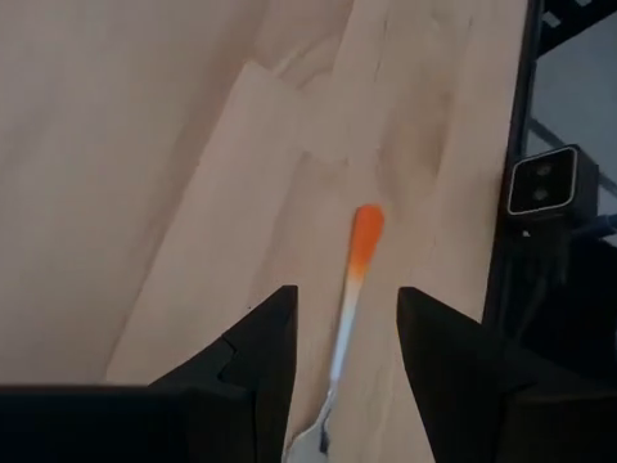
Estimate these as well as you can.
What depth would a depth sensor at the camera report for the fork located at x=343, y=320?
21.9 centimeters
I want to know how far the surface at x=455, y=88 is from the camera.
29.8 centimeters
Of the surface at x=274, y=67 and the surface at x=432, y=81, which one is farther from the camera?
The surface at x=432, y=81
